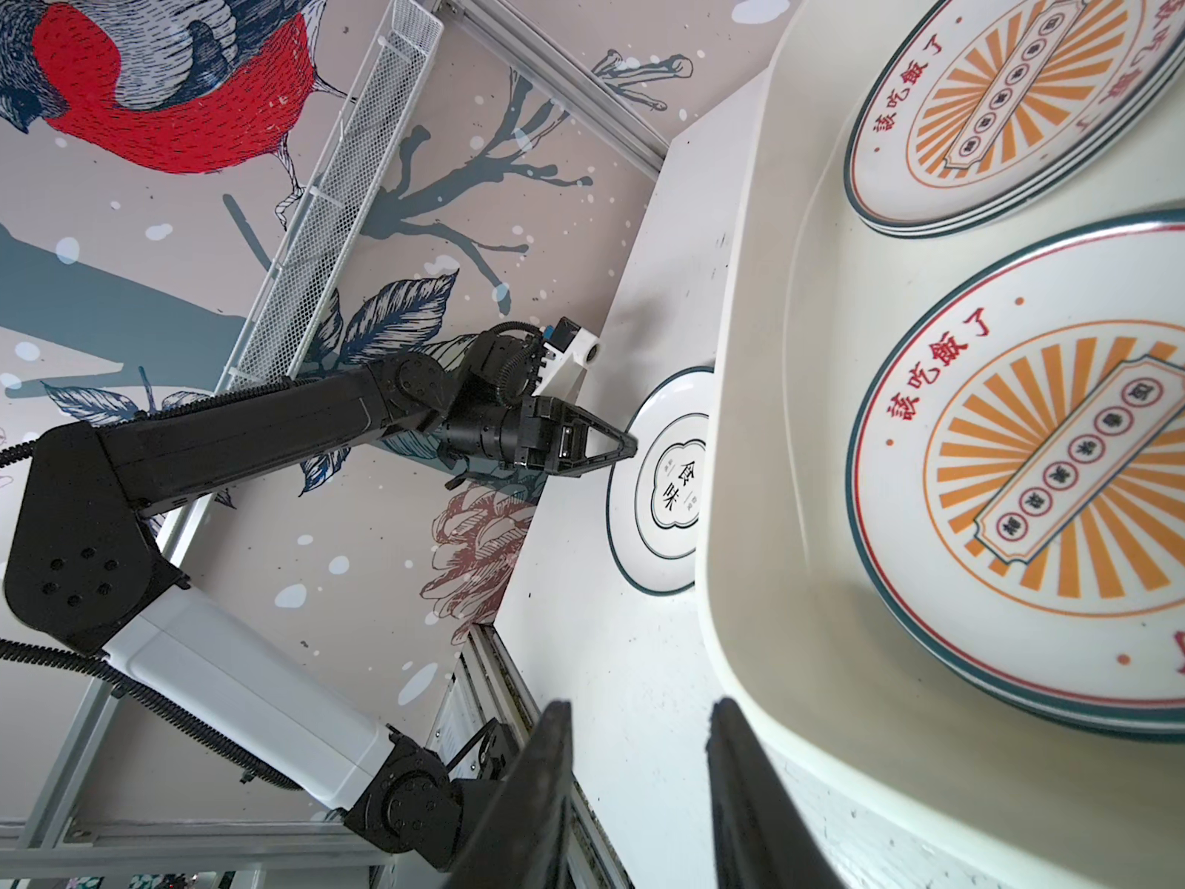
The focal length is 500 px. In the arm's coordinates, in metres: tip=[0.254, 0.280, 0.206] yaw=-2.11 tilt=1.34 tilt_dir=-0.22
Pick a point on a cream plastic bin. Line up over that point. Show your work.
Cream plastic bin: pixel (1064, 807)
Going straight down, the gripper lands at: (947, 782)
Error right in the image ≈ 0.020 m
Error up in the image ≈ -0.006 m
Image right, in the arm's axes = (cos(yaw), sin(yaw)) = (cos(-2.11), sin(-2.11)) = (-0.513, -0.858)
Image up, in the arm's axes = (-sin(yaw), cos(yaw)) = (0.858, -0.513)
Move = error right * image right + error up * image up = 0.020 * (-0.513, -0.858) + (-0.006) * (0.858, -0.513) = (-0.015, -0.014) m
Target = tip + move = (0.254, 0.280) + (-0.015, -0.014) = (0.239, 0.266) m
Distance to move = sqrt((-0.015)^2 + (-0.014)^2) = 0.021 m
Lined up to begin with (within 0.02 m)? 0.021 >= 0.02, so no
